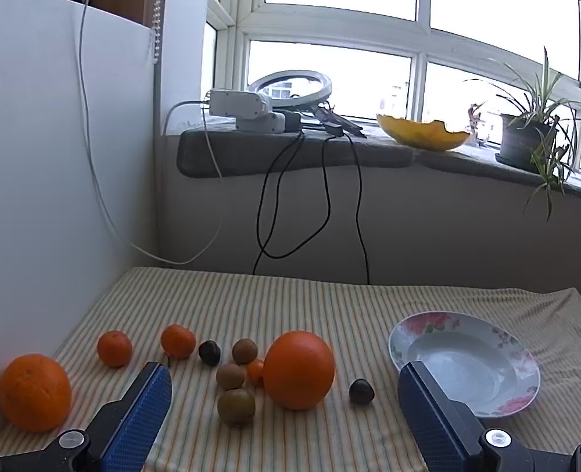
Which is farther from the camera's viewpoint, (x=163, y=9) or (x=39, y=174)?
(x=163, y=9)

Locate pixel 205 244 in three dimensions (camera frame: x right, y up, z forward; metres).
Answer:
(-0.157, -0.014, 0.651)

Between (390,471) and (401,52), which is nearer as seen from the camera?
(390,471)

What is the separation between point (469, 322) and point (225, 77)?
3.855ft

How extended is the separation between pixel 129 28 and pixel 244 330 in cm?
46.5

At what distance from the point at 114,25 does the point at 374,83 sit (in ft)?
3.652

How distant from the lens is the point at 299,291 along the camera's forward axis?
49.0 cm

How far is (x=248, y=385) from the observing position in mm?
321

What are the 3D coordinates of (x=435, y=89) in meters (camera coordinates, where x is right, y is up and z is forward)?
(0.581, 0.601, 1.277)

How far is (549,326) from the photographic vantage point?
433 millimetres

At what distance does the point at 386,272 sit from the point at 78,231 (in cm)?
54.3

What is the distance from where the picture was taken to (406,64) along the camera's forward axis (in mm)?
1254

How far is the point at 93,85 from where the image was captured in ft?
1.229

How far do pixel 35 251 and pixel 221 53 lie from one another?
1.118m

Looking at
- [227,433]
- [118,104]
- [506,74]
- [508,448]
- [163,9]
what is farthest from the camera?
[506,74]

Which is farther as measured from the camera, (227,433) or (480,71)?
(480,71)

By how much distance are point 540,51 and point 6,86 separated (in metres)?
1.834

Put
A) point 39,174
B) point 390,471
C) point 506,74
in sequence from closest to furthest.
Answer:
1. point 390,471
2. point 39,174
3. point 506,74

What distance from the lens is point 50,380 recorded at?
0.236 meters

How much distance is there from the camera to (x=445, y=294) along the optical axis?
51.1 cm

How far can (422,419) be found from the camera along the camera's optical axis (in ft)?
0.285

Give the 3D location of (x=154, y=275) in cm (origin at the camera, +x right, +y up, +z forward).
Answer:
(-20.1, -5.6, 50.1)

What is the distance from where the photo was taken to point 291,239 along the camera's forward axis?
0.646m
